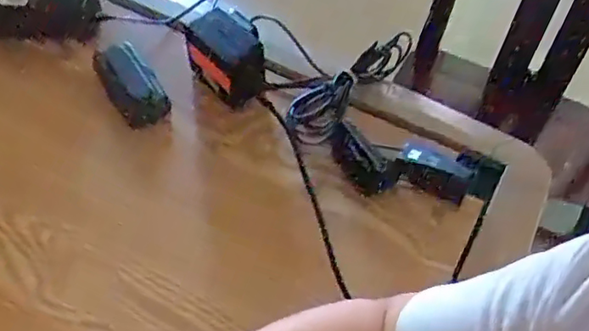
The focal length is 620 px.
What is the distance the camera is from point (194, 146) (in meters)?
0.622

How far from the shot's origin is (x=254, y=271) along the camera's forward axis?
56.0 centimetres

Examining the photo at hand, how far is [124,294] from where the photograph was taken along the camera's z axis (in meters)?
0.538

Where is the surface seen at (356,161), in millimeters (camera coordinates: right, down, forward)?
(58, -4, 587)

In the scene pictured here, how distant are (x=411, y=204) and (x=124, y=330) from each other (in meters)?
0.274

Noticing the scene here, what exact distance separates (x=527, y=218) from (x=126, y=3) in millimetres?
498

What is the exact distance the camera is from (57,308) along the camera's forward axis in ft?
1.729

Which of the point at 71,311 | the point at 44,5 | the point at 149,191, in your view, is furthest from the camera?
the point at 44,5

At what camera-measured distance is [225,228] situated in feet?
1.904

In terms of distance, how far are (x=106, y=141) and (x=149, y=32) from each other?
0.465ft

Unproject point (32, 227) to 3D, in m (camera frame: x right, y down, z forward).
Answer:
(-0.237, 0.056, 0.564)

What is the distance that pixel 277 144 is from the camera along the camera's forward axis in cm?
61.0

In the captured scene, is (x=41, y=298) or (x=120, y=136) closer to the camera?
(x=41, y=298)

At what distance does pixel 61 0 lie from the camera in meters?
0.694

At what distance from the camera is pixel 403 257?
581 mm

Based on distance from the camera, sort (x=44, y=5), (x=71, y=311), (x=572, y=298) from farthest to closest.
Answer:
(x=44, y=5) > (x=71, y=311) > (x=572, y=298)

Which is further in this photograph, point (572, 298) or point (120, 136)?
point (120, 136)

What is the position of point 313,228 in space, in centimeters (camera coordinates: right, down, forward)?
(1.8, 5.8, 57.2)

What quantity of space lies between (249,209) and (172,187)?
80mm

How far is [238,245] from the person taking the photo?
57.2 cm

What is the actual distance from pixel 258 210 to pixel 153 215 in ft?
0.328

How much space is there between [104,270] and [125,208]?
2.69 inches

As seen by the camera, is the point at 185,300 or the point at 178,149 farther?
the point at 178,149
